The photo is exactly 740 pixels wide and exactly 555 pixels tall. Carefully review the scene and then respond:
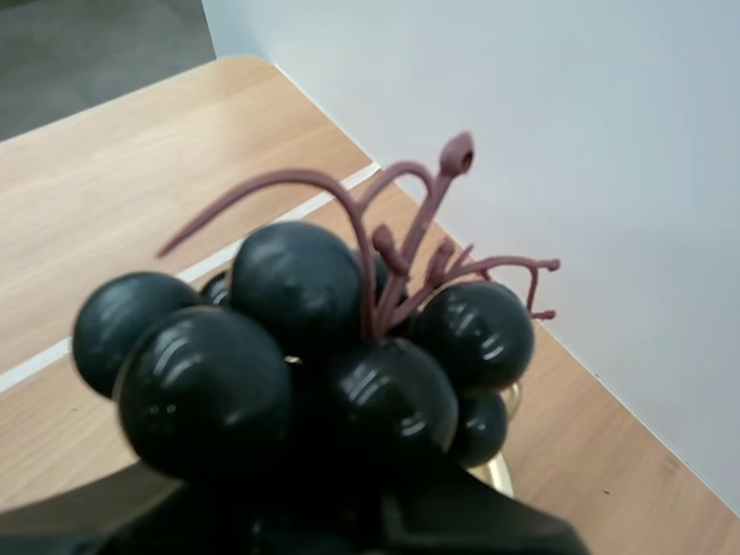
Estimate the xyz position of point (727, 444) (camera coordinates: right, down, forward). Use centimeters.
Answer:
(22.5, 10.6, 28.9)

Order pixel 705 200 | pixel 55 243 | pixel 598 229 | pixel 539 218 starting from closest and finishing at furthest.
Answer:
pixel 705 200, pixel 598 229, pixel 539 218, pixel 55 243

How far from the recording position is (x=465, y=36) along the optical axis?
0.281m

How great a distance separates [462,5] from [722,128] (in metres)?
0.153

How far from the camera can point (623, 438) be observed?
1.088 feet

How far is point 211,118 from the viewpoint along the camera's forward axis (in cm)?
46.0

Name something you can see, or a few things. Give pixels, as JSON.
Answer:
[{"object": "grapes", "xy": [300, 360]}]

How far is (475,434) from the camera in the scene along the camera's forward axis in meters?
0.096

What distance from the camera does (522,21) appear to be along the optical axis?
24.4 cm

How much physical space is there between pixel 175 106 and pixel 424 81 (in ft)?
0.885

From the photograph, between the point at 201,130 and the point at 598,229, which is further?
the point at 201,130

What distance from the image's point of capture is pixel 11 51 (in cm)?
129.9

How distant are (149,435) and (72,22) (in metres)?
1.748

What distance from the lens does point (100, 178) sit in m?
0.412

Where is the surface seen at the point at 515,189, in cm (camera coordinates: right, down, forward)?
(10.0, -6.0, 31.8)

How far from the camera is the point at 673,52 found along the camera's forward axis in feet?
0.645

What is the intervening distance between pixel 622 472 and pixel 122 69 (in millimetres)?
1486

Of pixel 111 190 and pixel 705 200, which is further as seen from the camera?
pixel 111 190
